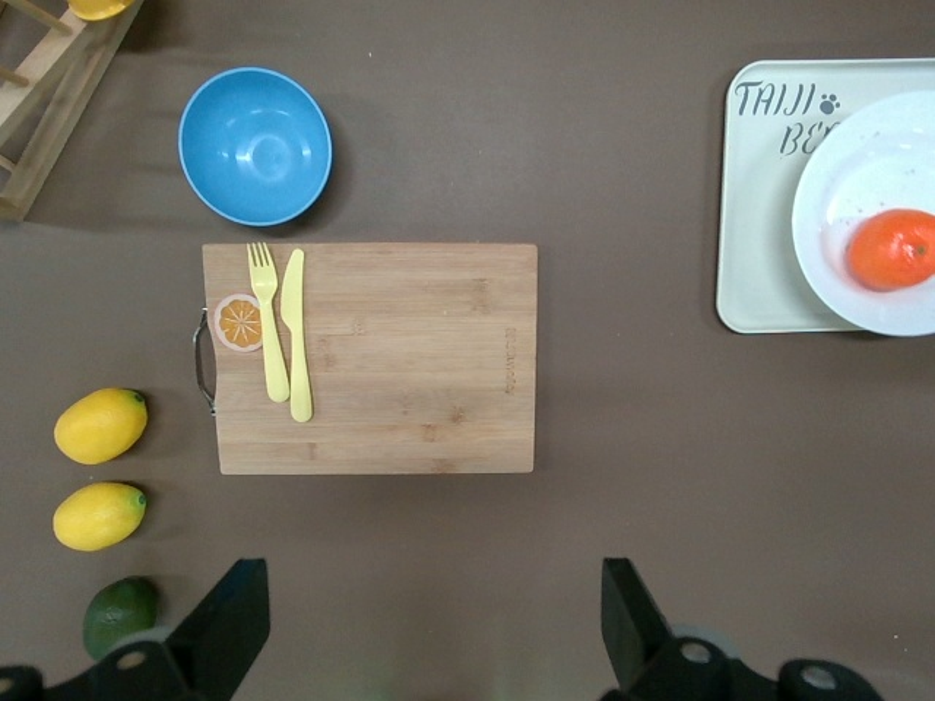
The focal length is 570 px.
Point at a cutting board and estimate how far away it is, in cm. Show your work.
Location: (420, 329)
Edge pixels: (215, 358), (535, 358)
Apparent size = 535 − 215 = 320 px
True size ≈ 32.3 cm
Depth = focal length × true size ÷ apparent size = 570 × 32.3 ÷ 320 = 57.5 cm
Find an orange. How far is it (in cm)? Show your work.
Location: (891, 249)
Edge pixels: (890, 211), (890, 289)
Apparent size = 289 − 211 = 78 px
True size ≈ 7.7 cm
Depth = focal length × true size ÷ apparent size = 570 × 7.7 ÷ 78 = 56.3 cm
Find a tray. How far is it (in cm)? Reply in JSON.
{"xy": [783, 102], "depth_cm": 55.3}
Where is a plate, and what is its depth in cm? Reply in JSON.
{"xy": [871, 167], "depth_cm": 56.7}
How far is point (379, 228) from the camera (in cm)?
56.5
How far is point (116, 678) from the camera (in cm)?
9.8
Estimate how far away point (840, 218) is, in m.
0.57
